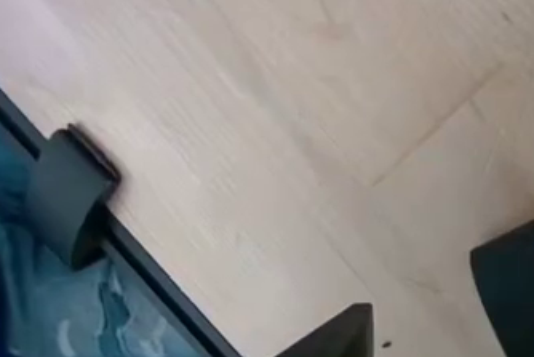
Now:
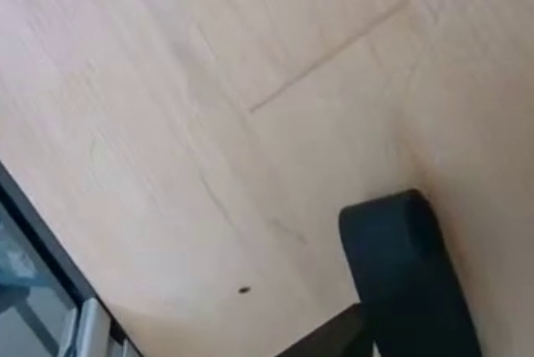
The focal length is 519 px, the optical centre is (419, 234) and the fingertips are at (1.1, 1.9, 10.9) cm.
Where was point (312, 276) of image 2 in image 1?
[450, 322]
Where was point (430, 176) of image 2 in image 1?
out of view
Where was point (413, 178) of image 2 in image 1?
[529, 212]
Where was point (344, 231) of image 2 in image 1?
[476, 270]
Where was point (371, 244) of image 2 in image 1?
[503, 276]
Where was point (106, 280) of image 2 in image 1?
[257, 355]
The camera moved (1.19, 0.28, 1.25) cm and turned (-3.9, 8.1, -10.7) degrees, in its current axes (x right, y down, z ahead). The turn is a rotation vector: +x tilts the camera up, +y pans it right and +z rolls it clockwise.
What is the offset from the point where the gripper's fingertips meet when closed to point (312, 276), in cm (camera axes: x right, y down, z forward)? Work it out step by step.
Same point in image 1: (450, 322)
Lens distortion: small
Without the rotation = (450, 322) rotated by (3.9, -8.1, 10.7) degrees = (363, 284)
Shift in x = 363 − 312 = 51 px
Pixels from centre = 363 − 419 = -56 px
Depth = (focal length × move right − pixels from centre × move ahead) / shift = (519 × 1.19 − (-56) × 1.25) / 51 = (617.61 − (-70)) / 51 = 687.61 / 51 = 13.5 cm
Right of the camera = (x − centre x) × depth / focal length = (312 − 419) × 13.5 / 519 = -2.8 cm
Down from the camera = (y − centre y) × depth / focal length = (276 − 234) × 13.5 / 519 = 1.1 cm
From the fingertips = (right, down, depth) − fingertips = (-2.8, 1.1, 13.5) − (1.1, 1.9, 10.9) = (-3.9, -0.8, 2.6) cm
Would closing now pinch that exact spot? no
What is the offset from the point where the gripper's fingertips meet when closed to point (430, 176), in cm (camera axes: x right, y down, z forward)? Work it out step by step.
Same point in image 1: out of view, so can't triangulate
Depth ≈ 11.4 cm
Right of the camera = (x − centre x) × depth / focal length = (430 − 419) × 11.4 / 519 = 0.2 cm
Down from the camera = (y − centre y) × depth / focal length = (176 − 234) × 11.4 / 519 = -1.3 cm
From the fingertips = (right, down, depth) − fingertips = (0.2, -1.3, 11.4) − (1.1, 1.9, 10.9) = (-0.9, -3.2, 0.5) cm
Would closing now pinch that exact spot? no
